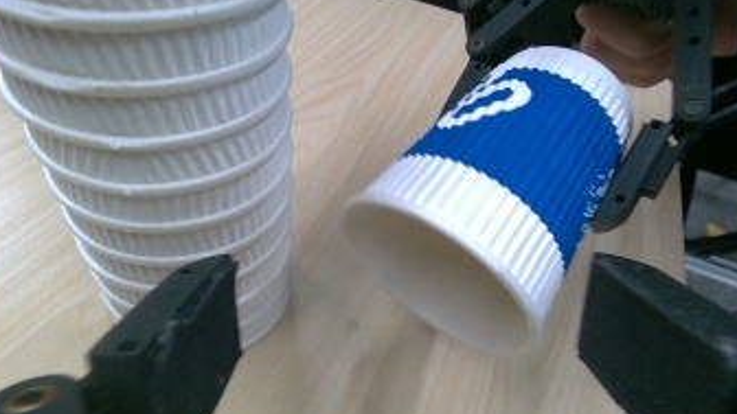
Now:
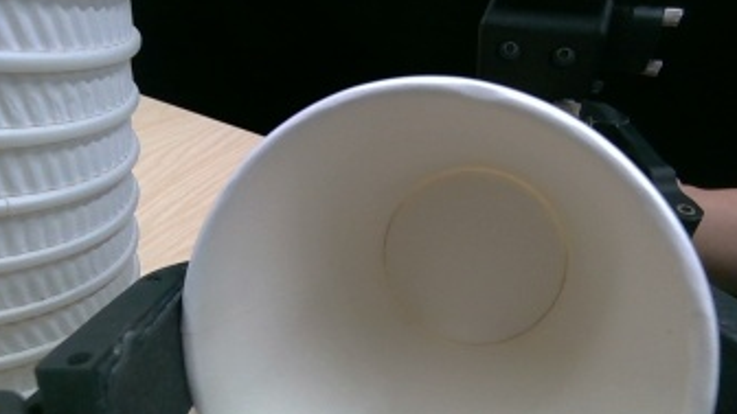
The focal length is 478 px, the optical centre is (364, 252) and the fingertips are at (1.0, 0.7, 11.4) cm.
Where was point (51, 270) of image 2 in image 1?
[230, 91]
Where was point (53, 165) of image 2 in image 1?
out of view
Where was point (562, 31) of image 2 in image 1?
out of view
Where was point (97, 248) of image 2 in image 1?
[264, 71]
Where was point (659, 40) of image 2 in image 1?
out of view
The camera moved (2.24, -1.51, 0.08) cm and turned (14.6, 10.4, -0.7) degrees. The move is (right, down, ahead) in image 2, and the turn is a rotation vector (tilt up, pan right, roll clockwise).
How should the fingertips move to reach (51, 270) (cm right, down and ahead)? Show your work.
Same point in image 1: (230, 91)
Lens distortion: small
Without the rotation = (230, 91) rotated by (-14.6, -10.4, 0.7) degrees = (141, 210)
Parallax in x = 141 - 51 = 90 px
Pixels from centre = 141 - 364 = -223 px
Depth = (focal length · move right - pixels from centre · move ahead) / parallax = (478 · 2.24 - (-223) · 0.08) / 90 = (1070.72 - (-17.84)) / 90 = 1088.56 / 90 = 12.1 cm
Right of the camera = (x - centre x) · depth / focal length = (51 - 364) · 12.1 / 478 = -7.9 cm
Down from the camera = (y - centre y) · depth / focal length = (270 - 252) · 12.1 / 478 = 0.5 cm
Offset = (right, down, depth) - fingertips = (-7.9, 0.5, 12.1) - (1.0, 0.7, 11.4) = (-8.9, -0.2, 0.7) cm
Between the fingers? no
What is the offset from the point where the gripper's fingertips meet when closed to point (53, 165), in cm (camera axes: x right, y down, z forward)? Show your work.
Same point in image 1: out of view, so can't triangulate
Depth ≈ 10.7 cm
Right of the camera = (x - centre x) · depth / focal length = (53 - 364) · 10.7 / 478 = -7.0 cm
Down from the camera = (y - centre y) · depth / focal length = (165 - 252) · 10.7 / 478 = -1.9 cm
Offset = (right, down, depth) - fingertips = (-7.0, -1.9, 10.7) - (1.0, 0.7, 11.4) = (-8.0, -2.6, -0.7) cm
Between the fingers? no
